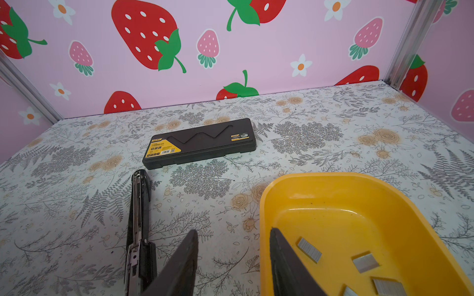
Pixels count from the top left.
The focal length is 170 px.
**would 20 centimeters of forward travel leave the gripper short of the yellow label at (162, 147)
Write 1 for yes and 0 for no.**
1

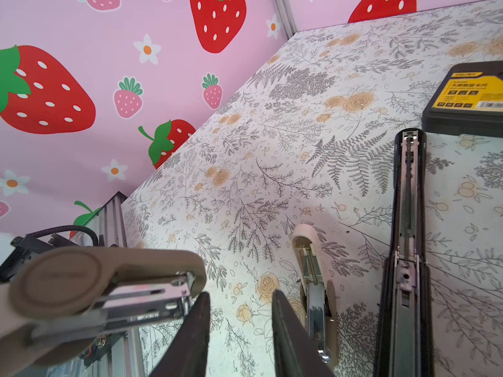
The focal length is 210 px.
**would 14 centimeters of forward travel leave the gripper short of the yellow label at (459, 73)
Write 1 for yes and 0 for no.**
1

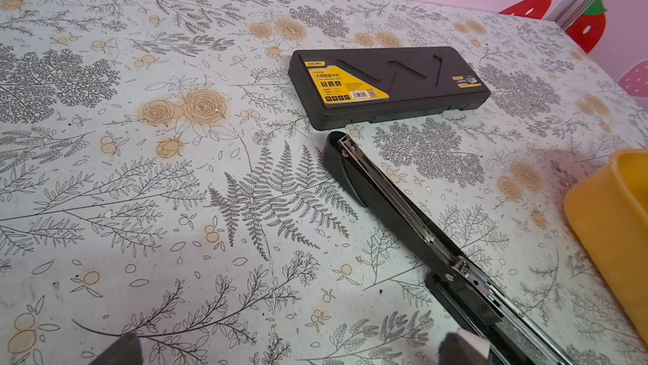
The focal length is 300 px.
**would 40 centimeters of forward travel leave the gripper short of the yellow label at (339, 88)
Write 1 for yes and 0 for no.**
0

